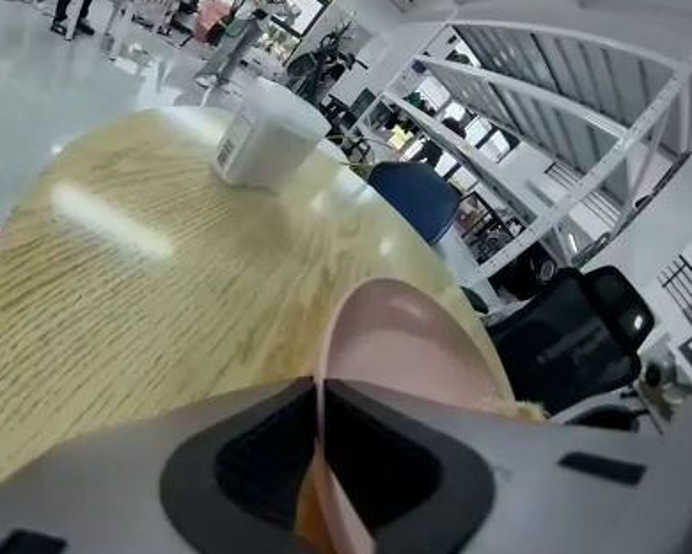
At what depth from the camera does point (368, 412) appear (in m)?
0.09

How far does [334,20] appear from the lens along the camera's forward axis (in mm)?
3494

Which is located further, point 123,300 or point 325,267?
point 325,267

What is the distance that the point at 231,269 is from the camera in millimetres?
159

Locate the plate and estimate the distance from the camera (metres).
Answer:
(416,338), 0.222 metres

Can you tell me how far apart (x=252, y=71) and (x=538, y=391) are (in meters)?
5.67

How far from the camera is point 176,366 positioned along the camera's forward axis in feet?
0.34

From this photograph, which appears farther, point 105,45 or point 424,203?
point 105,45

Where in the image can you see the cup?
(267,134)

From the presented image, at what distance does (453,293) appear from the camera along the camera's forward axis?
470mm

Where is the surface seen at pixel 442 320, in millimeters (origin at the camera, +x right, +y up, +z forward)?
(88, -40, 241)

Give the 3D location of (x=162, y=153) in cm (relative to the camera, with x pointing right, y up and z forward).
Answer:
(-14.1, 9.4, 16.4)

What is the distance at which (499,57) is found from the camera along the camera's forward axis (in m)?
1.63

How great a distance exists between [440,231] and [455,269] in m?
0.19

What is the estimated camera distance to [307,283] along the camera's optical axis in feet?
0.67

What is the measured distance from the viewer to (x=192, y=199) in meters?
0.16

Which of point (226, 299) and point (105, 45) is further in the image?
point (105, 45)

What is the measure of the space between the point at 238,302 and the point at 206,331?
0.03 m

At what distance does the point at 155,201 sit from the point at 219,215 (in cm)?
4.6
